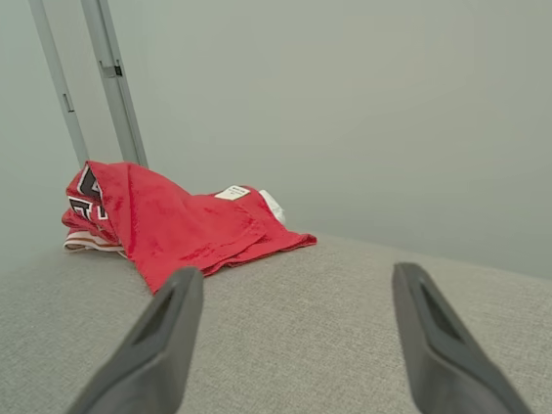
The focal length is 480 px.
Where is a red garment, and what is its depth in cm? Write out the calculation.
Location: (174, 229)
Endpoints: (67, 211), (268, 255)
Apparent span = sqrt((268 - 67)^2 + (255 - 211)^2) = 206 px
Actual span: about 20.8 cm
Depth = focal length * actual span / apparent span = 480 * 20.8 / 206 = 48.5 cm
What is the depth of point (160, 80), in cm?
93.7
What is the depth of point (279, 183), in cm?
87.3
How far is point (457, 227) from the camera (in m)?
0.71
